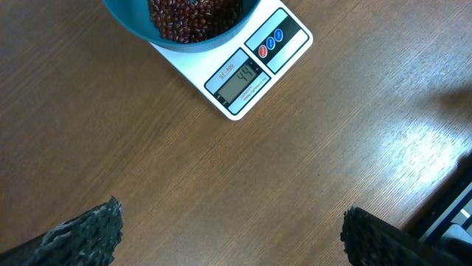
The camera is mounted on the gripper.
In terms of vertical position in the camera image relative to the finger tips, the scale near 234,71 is further up.
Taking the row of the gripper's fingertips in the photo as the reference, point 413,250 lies below it.
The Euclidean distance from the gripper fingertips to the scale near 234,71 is 9.2 in.
